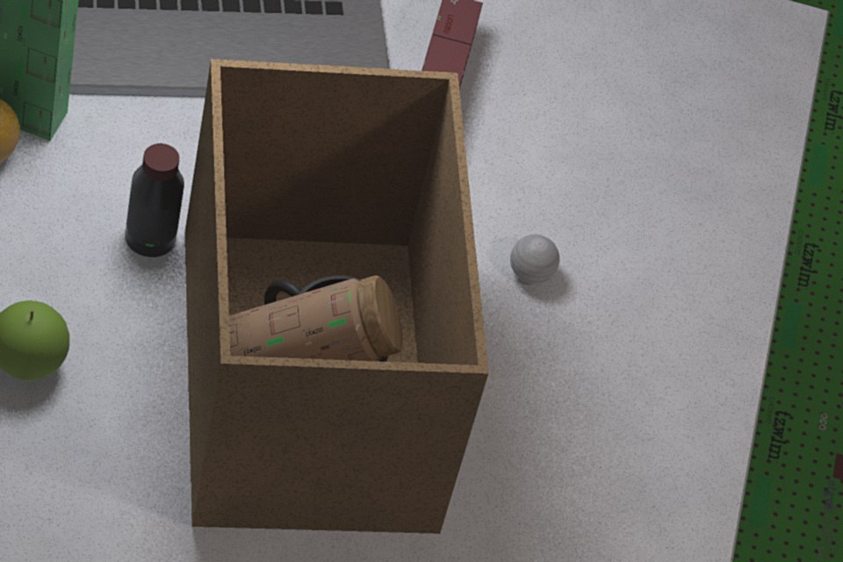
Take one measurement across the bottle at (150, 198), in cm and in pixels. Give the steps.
Real size ≈ 4.4 cm
Edges: (129, 196), (181, 203)
Size in the image = √((181 − 129)² + (203 − 196)²) = 52 px
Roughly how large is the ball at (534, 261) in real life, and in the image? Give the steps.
Real size ≈ 4.1 cm
Edges: (534, 234), (534, 283)
Size in the image = 283 − 234 = 49 px
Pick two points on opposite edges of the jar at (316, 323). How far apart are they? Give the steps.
Real size ≈ 5.4 cm
Edges: (316, 290), (316, 358)
Size in the image = 358 − 290 = 68 px
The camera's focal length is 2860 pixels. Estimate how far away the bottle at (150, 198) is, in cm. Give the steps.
Depth = focal length × real size ÷ size in the image = 2860 × 4.4 ÷ 52 = 242.0 cm
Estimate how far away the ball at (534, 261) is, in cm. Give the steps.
Depth = focal length × real size ÷ size in the image = 2860 × 4.1 ÷ 49 = 239.3 cm
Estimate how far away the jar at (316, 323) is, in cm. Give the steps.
Depth = focal length × real size ÷ size in the image = 2860 × 5.4 ÷ 68 = 227.1 cm
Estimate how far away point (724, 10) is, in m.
2.720
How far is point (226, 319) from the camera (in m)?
2.123
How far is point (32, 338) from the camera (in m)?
2.286
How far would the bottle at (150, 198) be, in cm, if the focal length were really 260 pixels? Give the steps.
Depth = focal length × real size ÷ size in the image = 260 × 4.4 ÷ 52 = 22.0 cm
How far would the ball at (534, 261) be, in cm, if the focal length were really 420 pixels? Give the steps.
Depth = focal length × real size ÷ size in the image = 420 × 4.1 ÷ 49 = 35.1 cm
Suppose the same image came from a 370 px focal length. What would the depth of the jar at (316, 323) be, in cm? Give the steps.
Depth = focal length × real size ÷ size in the image = 370 × 5.4 ÷ 68 = 29.4 cm
